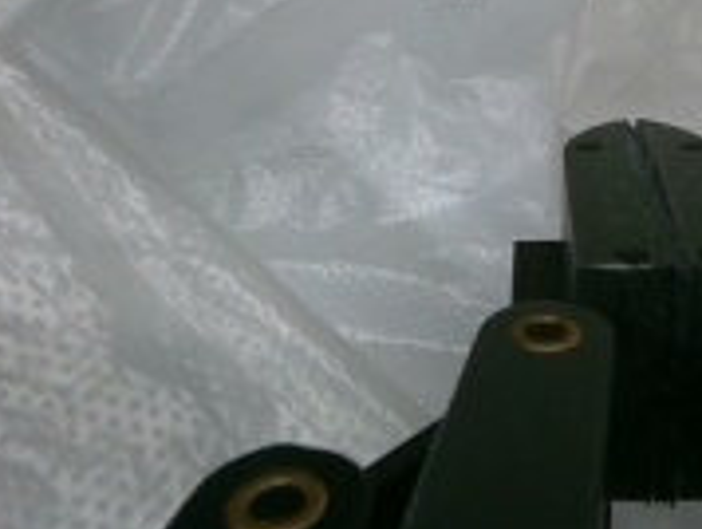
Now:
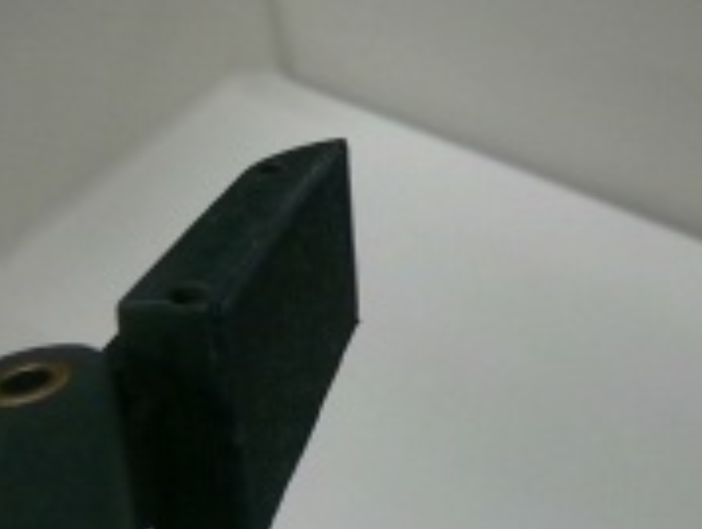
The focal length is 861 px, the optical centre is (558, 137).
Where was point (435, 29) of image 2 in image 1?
out of view
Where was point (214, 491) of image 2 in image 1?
on the gripper
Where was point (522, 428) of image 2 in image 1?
out of view
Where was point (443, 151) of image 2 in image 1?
out of view
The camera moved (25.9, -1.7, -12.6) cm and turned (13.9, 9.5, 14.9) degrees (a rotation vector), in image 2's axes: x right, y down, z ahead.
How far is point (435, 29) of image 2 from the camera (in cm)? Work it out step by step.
In image 1: out of view, so can't triangulate
Estimated depth ≈ 27.2 cm
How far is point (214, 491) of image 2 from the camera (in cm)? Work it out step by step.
In image 1: it moves with the camera, so can't triangulate
Estimated depth ≈ 7.1 cm
